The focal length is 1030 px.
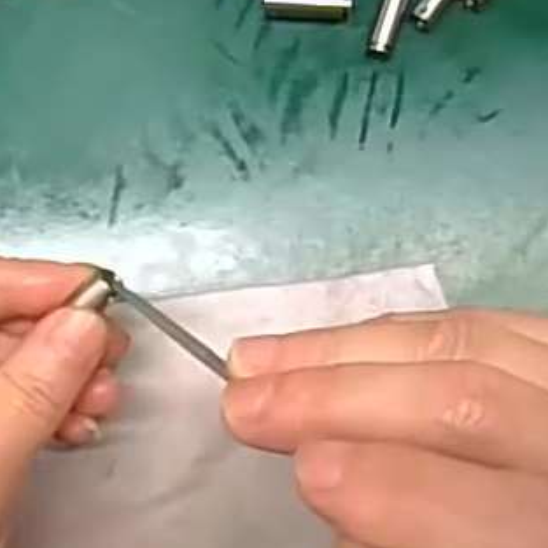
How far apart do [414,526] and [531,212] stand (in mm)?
157

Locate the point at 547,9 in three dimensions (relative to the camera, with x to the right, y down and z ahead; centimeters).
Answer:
(7.9, -7.7, 29.5)

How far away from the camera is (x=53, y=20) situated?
29.3 cm

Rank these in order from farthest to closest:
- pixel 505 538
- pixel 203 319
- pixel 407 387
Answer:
1. pixel 203 319
2. pixel 407 387
3. pixel 505 538

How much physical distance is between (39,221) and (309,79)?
86 millimetres

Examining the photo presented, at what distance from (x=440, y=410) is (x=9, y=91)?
0.178 meters

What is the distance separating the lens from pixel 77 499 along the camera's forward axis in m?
0.276

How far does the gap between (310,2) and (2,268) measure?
11.6 cm

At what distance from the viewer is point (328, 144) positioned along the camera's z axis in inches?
11.45

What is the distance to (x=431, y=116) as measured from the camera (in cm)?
29.3

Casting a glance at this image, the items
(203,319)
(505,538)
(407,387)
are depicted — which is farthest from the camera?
(203,319)

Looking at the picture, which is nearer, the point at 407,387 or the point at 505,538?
the point at 505,538

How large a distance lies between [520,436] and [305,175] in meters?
0.140

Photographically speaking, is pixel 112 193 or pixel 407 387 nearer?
pixel 407 387

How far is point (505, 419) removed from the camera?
0.543 feet

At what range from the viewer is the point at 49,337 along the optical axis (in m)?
0.240

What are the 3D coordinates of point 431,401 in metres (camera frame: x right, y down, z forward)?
(0.025, 0.020, 0.166)

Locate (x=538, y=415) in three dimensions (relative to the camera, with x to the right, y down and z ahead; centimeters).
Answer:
(4.3, 2.3, 16.9)

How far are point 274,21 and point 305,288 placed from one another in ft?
0.250

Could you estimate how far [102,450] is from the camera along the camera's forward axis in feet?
0.907

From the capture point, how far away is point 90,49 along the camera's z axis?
0.292 meters

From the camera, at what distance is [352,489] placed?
0.159 meters
